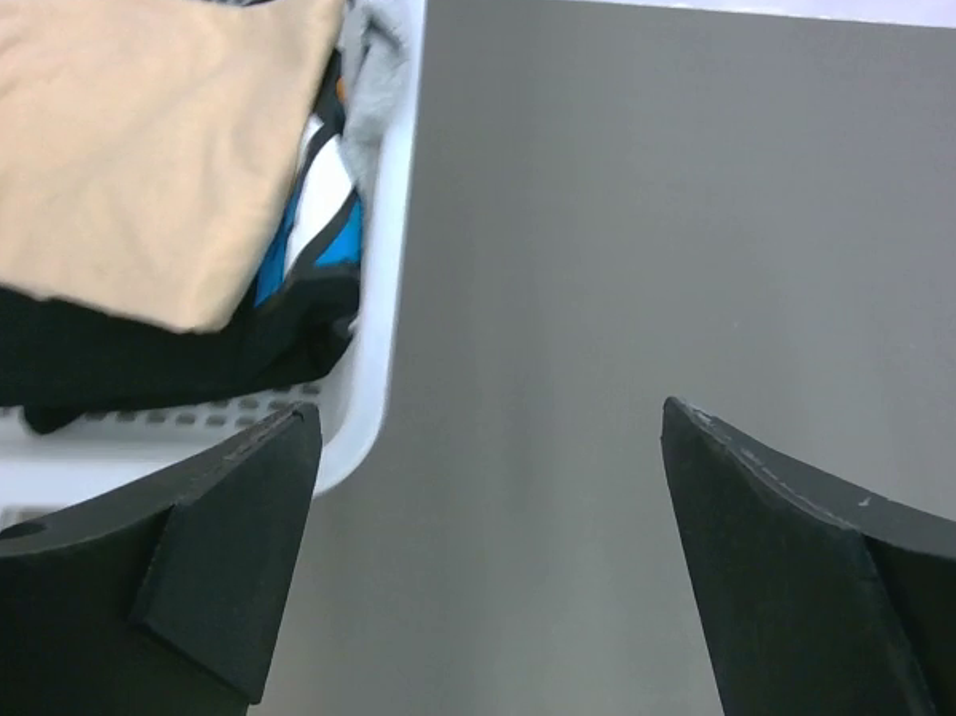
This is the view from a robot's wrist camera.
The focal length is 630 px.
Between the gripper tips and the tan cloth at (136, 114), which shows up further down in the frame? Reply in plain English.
The gripper tips are further down in the frame.
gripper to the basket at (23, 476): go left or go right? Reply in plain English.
Aligning the TCP with the basket at (23, 476) requires a shift to the left.
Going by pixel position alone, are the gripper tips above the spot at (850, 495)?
Yes.
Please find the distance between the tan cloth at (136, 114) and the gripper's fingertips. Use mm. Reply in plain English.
The straight-line distance between the gripper tips and the tan cloth at (136, 114) is 285 millimeters.
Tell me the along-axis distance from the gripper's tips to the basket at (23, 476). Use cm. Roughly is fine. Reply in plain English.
Along where the gripper points, the separation between its tips and the basket at (23, 476) is 3 centimeters.
